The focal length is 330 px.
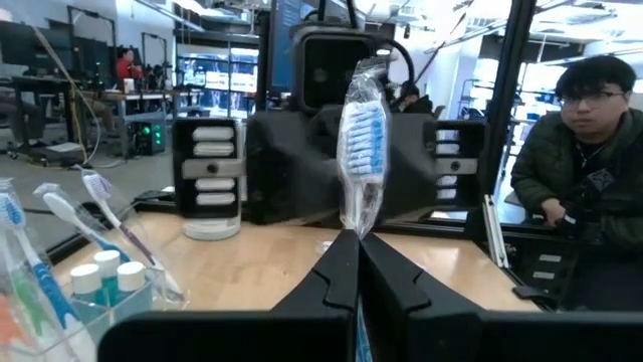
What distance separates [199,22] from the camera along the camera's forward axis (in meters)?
4.703

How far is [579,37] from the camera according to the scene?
4.420 metres

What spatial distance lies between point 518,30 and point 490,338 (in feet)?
2.341

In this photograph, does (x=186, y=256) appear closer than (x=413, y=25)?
Yes

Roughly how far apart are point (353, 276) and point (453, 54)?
200.51 inches

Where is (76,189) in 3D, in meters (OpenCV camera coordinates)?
(-2.333, 0.050, 3.039)

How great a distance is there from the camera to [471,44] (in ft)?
14.421

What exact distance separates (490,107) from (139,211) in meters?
0.749

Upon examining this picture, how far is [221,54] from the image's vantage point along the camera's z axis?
475.7cm

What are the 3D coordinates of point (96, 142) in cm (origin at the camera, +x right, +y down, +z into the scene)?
(-275.9, -51.0, 391.5)

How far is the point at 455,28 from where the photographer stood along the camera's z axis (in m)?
4.470

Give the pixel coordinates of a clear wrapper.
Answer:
(362, 142)

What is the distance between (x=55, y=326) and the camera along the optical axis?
26.7cm

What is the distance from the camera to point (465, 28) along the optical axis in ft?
14.731

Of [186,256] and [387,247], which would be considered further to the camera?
[186,256]

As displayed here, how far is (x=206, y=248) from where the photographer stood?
0.559 metres

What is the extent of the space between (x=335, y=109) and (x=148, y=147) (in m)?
4.835

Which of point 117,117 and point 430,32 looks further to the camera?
point 430,32
